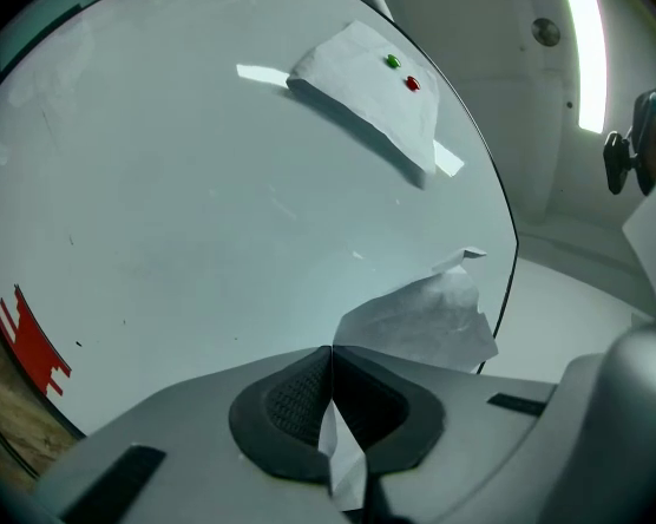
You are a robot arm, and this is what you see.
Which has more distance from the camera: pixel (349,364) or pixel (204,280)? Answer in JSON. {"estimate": "pixel (204,280)"}
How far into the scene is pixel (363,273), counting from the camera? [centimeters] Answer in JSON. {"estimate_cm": 16.3}
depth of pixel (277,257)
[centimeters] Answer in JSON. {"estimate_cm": 13.1}
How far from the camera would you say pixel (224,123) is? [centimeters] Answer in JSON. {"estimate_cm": 10.9}
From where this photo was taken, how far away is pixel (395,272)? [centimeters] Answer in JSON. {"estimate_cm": 18.1}
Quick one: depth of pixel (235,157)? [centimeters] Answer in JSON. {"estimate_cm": 11.5}
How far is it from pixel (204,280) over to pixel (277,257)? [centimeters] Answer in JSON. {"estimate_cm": 5.5}
